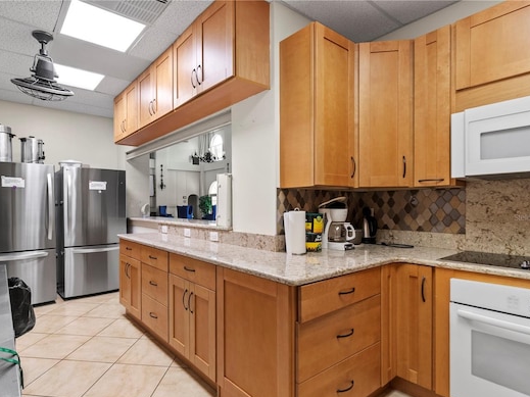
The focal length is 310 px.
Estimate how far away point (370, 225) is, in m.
2.66
